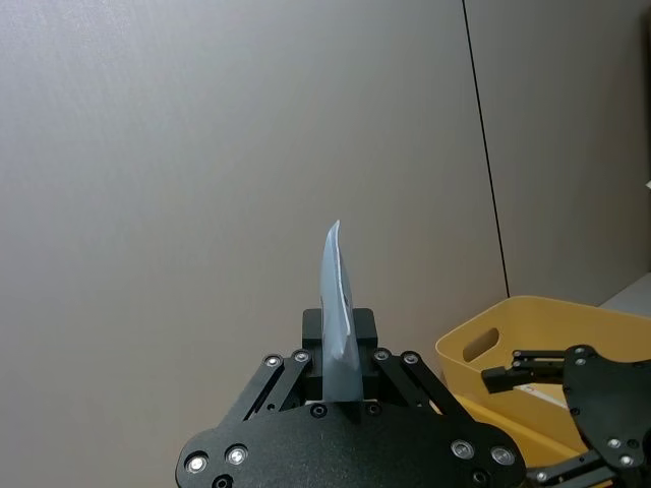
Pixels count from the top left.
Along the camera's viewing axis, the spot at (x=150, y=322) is 376 millimetres out.
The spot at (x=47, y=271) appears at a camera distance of 333 millimetres.
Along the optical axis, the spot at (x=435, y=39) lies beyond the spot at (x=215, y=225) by 109 millimetres.
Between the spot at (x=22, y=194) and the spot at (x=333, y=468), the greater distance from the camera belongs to the spot at (x=22, y=194).
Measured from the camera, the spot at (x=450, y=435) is 111 millimetres away.
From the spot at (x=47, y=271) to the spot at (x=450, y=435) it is 350 millimetres.
